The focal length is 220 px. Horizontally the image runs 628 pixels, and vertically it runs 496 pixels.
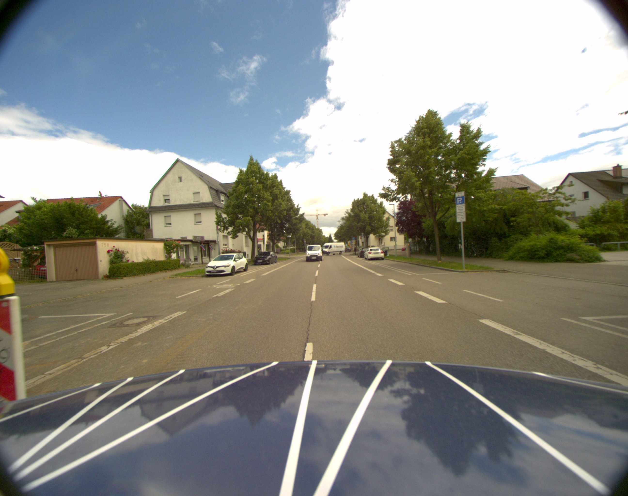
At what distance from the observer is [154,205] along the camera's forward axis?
2976 centimetres

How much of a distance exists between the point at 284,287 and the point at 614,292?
10.7m

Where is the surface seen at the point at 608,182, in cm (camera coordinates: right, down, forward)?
(4228, -987, 3183)

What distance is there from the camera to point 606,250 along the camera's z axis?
14860 millimetres

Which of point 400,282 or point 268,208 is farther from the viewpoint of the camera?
point 268,208

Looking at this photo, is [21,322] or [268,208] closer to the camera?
[21,322]

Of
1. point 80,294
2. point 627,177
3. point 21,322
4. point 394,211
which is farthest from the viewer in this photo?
point 627,177

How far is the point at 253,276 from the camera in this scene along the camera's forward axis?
1445 cm

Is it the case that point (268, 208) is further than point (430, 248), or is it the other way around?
point (430, 248)

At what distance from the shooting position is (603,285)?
24.3ft

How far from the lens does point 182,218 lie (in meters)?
29.5

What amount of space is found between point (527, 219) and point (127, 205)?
46987mm

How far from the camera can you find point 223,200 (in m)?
31.8

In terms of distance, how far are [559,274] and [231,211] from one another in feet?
81.3

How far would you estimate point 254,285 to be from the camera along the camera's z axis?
10.8 meters

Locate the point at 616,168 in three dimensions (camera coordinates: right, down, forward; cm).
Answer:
(4376, -1196, 3208)

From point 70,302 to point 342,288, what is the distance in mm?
10678

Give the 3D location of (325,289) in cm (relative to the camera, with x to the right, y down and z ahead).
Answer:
(40, 156, 891)

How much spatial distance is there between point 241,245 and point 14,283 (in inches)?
842

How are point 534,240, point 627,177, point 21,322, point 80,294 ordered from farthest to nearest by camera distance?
point 627,177 → point 534,240 → point 80,294 → point 21,322

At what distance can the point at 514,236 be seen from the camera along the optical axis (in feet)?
50.5

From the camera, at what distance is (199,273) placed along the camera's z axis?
50.0 feet

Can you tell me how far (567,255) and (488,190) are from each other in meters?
6.25
